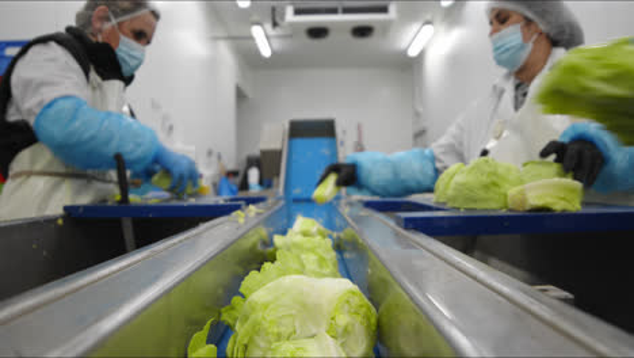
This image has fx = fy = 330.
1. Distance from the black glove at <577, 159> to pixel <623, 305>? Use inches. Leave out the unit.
13.4
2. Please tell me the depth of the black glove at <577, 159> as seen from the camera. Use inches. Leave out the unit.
28.6
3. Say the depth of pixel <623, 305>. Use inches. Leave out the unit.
28.9
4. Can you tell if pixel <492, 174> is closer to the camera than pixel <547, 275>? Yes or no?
Yes.
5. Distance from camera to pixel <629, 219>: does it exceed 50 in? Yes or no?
No.
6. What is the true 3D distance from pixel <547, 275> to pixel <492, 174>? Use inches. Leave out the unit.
14.1
